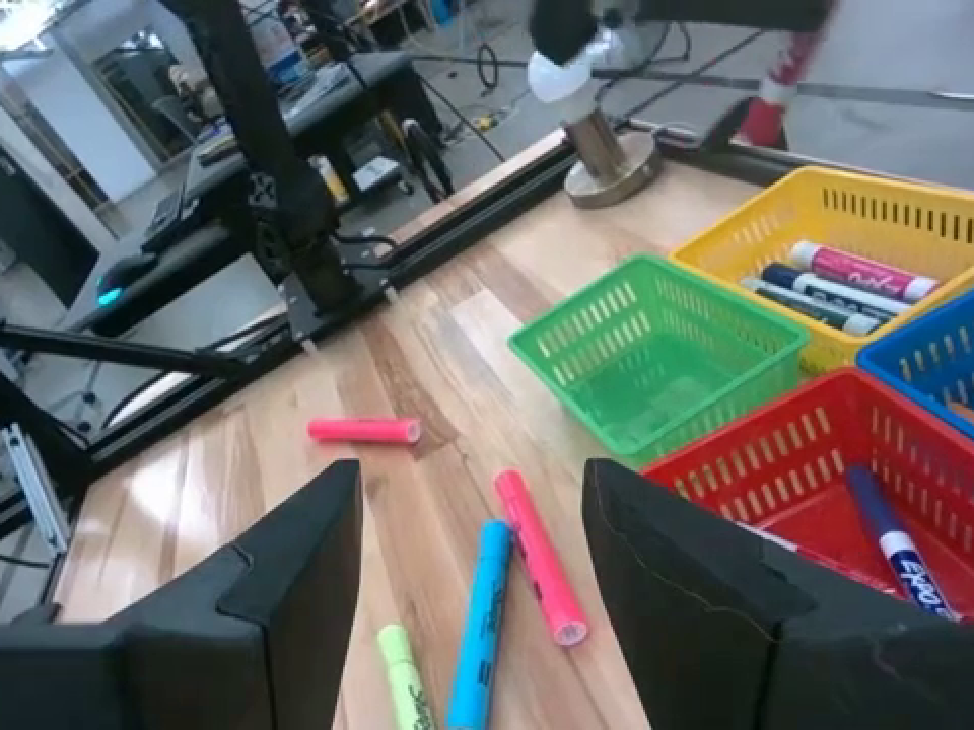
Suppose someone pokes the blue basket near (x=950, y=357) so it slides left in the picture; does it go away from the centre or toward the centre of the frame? toward the centre
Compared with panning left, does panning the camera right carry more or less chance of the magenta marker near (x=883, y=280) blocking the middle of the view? more
